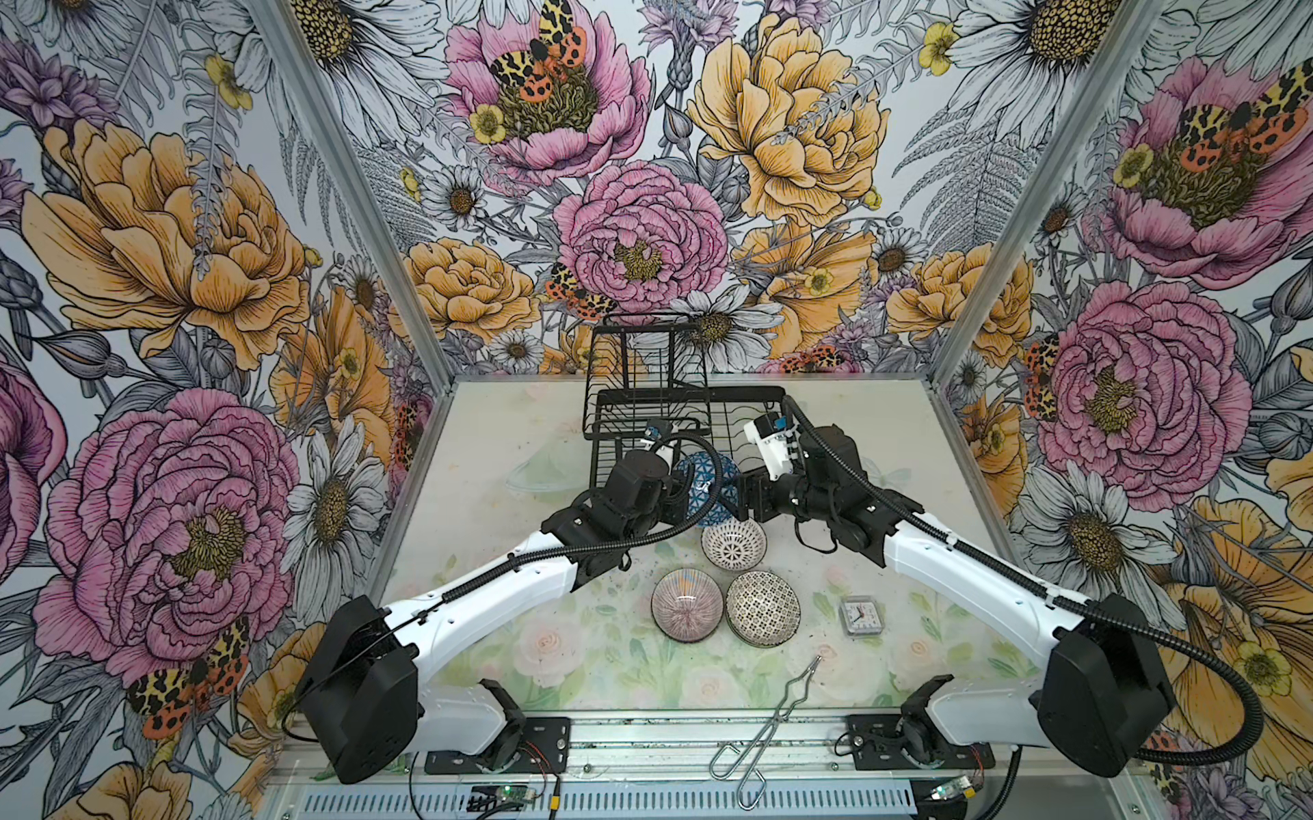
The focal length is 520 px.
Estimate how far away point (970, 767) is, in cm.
73.3
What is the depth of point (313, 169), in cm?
82.5
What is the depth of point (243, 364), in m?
0.69
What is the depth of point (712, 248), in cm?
102.2
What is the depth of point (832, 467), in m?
0.63
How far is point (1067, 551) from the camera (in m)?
0.89
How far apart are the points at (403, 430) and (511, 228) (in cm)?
47.8
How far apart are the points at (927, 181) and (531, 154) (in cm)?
69.8
